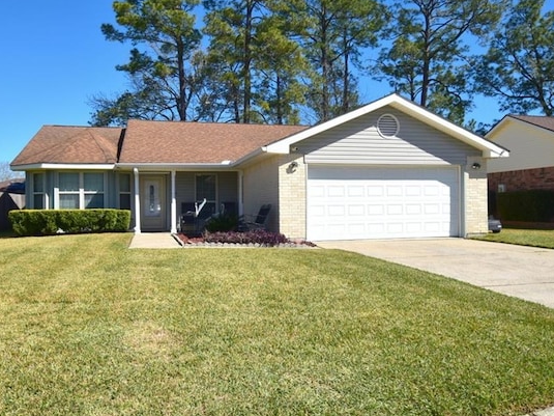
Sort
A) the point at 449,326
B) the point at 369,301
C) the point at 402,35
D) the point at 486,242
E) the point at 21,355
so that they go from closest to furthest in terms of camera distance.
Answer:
the point at 21,355 → the point at 449,326 → the point at 369,301 → the point at 486,242 → the point at 402,35

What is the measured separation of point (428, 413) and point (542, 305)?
340cm

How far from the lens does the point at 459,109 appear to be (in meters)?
31.4

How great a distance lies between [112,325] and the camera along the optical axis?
4.50m

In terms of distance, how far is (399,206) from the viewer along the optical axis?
13283 mm

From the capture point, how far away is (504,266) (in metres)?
8.36

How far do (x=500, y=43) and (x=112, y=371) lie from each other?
35927mm

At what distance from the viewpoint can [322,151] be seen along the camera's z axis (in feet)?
41.1

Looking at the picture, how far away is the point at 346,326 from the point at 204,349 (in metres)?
1.50

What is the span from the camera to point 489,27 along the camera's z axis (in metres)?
30.3

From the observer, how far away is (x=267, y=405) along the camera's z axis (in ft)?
9.66

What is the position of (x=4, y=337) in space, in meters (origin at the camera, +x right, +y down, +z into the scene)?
(-2.58, 1.23, 4.11)

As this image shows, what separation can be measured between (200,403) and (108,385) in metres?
0.74

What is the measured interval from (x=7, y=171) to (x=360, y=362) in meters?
64.4

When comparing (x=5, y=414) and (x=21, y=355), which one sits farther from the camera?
(x=21, y=355)

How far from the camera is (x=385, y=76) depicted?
104 ft

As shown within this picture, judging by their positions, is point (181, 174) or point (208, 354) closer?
point (208, 354)

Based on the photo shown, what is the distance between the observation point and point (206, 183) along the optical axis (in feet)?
56.6

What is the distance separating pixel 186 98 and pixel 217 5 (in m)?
6.02

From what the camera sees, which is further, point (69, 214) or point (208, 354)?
point (69, 214)

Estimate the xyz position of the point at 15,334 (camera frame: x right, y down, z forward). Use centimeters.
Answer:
(-253, 122, 419)

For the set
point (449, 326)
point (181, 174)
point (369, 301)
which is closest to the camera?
point (449, 326)

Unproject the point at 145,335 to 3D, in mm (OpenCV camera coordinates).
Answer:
(-1253, 1212, 4178)
